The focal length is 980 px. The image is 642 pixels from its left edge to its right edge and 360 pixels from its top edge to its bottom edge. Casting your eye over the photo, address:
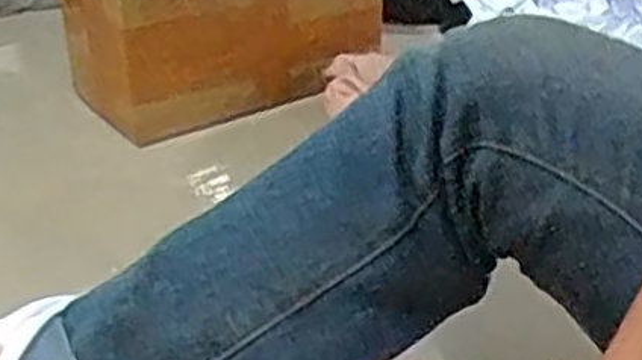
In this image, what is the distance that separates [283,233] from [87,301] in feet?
0.417

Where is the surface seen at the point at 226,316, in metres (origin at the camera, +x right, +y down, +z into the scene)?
(-0.052, 0.077, 0.557)

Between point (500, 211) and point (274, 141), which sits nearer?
point (500, 211)

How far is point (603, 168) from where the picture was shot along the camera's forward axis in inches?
21.17

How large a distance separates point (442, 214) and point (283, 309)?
10.6cm

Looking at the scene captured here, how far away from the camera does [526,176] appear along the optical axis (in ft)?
1.805

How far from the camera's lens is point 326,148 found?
0.607 meters

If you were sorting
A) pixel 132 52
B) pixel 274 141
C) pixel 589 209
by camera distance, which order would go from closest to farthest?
pixel 589 209 < pixel 132 52 < pixel 274 141

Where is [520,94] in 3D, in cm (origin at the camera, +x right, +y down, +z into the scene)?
(11.9, -5.1, 57.7)

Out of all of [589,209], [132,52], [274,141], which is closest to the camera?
[589,209]

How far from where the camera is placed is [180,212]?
1.300 m

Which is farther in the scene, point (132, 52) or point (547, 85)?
point (132, 52)

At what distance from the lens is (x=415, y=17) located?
125.5cm

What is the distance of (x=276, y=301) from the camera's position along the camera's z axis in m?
0.556

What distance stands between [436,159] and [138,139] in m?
0.547

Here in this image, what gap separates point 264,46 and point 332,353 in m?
0.546

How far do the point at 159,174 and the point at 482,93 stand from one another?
718 mm

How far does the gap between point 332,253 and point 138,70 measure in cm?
49.5

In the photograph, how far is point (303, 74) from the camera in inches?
43.58

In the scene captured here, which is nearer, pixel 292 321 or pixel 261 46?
pixel 292 321

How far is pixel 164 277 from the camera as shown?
575mm

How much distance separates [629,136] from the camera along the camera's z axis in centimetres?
54.3

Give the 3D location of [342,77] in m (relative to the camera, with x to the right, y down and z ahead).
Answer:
(0.024, -0.107, 1.025)
